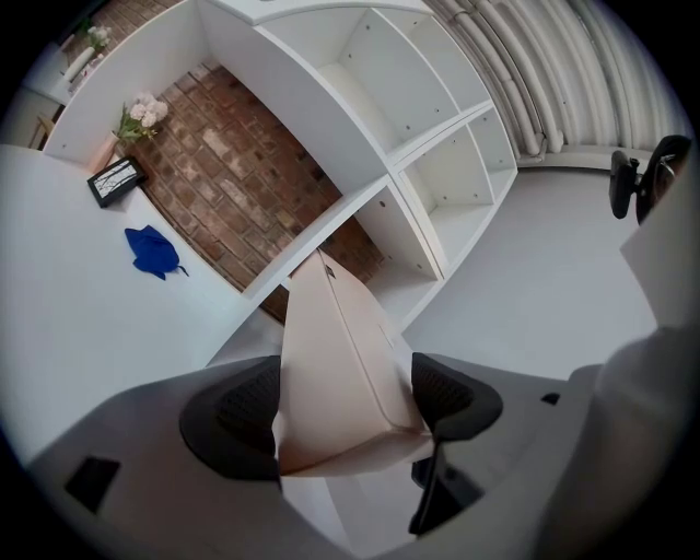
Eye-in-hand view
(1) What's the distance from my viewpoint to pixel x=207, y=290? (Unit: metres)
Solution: ~0.376 m
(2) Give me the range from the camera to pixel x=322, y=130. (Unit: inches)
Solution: ~10.7 in
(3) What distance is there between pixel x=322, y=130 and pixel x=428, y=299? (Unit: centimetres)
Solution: ~44.3 cm
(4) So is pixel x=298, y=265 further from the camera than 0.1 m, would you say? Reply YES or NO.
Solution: YES
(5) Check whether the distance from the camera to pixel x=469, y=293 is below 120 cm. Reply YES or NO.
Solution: YES
